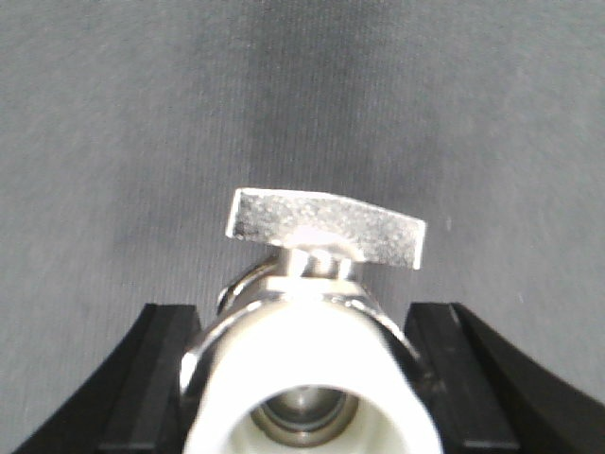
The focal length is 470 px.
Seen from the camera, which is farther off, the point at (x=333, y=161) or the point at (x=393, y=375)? The point at (x=333, y=161).
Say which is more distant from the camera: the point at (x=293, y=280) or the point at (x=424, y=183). The point at (x=424, y=183).
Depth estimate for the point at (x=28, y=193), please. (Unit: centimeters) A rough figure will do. 21 cm.
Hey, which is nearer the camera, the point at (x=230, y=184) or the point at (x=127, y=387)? The point at (x=127, y=387).
